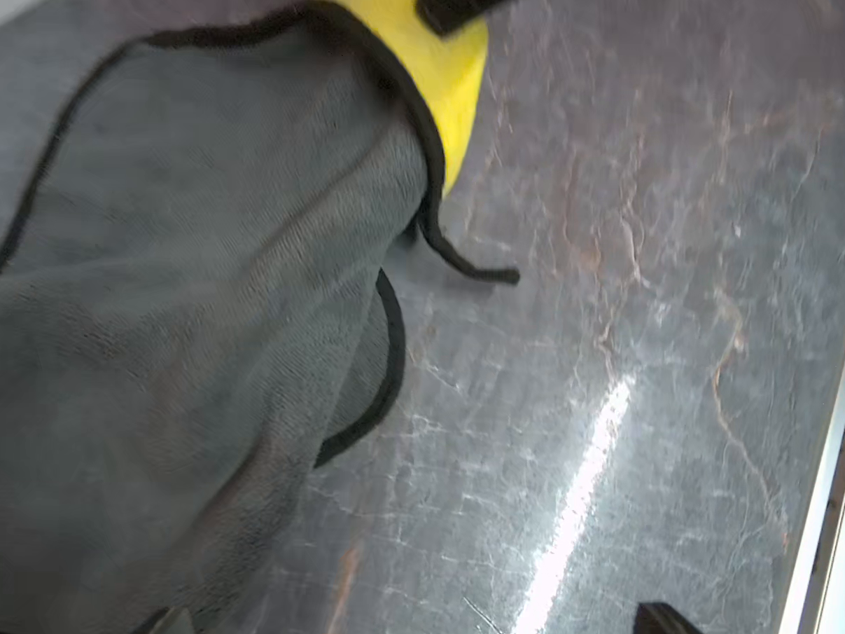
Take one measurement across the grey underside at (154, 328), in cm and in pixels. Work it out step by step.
Physical size ≈ 16.5 cm
Edge pixels: (14, 249), (327, 426)
Size in the image = sqrt((327 - 14)^2 + (426 - 249)^2) = 360 px
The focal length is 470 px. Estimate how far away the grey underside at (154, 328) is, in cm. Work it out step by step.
Depth = focal length * physical size / size in the image = 470 * 16.5 / 360 = 21.5 cm
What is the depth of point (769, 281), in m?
0.276
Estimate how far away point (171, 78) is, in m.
0.251
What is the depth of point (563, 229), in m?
0.265
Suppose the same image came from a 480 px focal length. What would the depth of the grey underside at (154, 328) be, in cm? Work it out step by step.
Depth = focal length * physical size / size in the image = 480 * 16.5 / 360 = 22.0 cm
